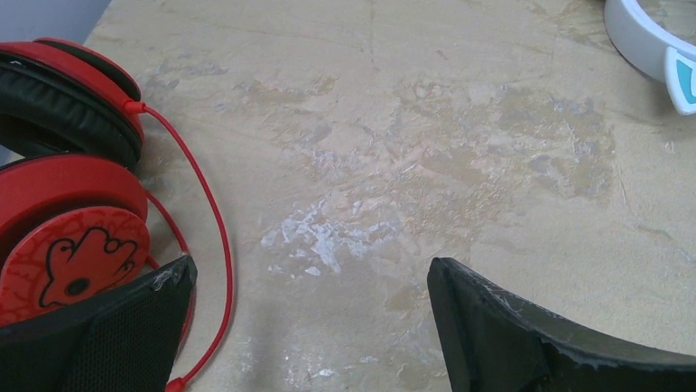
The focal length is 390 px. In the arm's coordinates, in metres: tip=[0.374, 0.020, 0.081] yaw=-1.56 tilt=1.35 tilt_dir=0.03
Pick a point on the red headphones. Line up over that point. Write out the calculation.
Red headphones: pixel (51, 242)
Going straight down, the gripper lands at: (332, 310)
Gap right in the picture: about -0.107 m
Gap up in the picture: about 0.009 m
Picture right, in the arm's axes = (cos(yaw), sin(yaw)) = (cos(-1.56), sin(-1.56)) = (0.011, -1.000)
Picture up, in the arm's axes = (-sin(yaw), cos(yaw)) = (1.000, 0.011)
Move = gap right * picture right + gap up * picture up = -0.107 * (0.011, -1.000) + 0.009 * (1.000, 0.011) = (0.008, 0.107) m
New position = tip + move = (0.374, 0.020) + (0.008, 0.107) = (0.382, 0.127) m
Distance to move = sqrt(0.008^2 + 0.107^2) = 0.107 m
Lined up before moving (within 0.02 m)? 0.107 >= 0.02, so no
